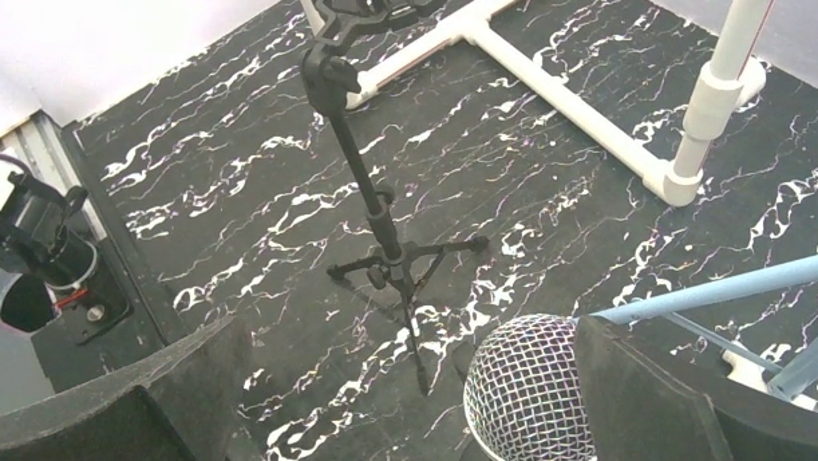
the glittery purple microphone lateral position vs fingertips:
3.3 centimetres right
